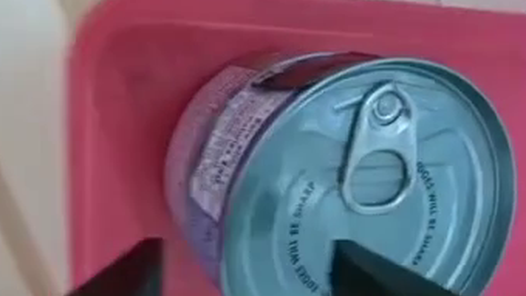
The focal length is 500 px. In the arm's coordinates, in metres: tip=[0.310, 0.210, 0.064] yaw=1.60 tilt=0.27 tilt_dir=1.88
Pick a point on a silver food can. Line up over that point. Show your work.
Silver food can: at (355, 205)
Where the gripper would land: (238, 247)
Offset right in the picture ≈ 0.028 m
Offset up in the picture ≈ 0.008 m
Picture right, in the arm's axes = (cos(yaw), sin(yaw)) = (cos(1.60), sin(1.60)) = (-0.029, 1.000)
Picture up, in the arm's axes = (-sin(yaw), cos(yaw)) = (-1.000, -0.029)
Move = offset right × picture right + offset up × picture up = 0.028 × (-0.029, 1.000) + 0.008 × (-1.000, -0.029) = (-0.009, 0.028) m
Target = tip + move = (0.310, 0.210) + (-0.009, 0.028) = (0.301, 0.238) m
Distance to move = √((-0.009)² + 0.028²) = 0.029 m
Already lined up (within 0.02 m)? 0.029 ≥ 0.02, so no
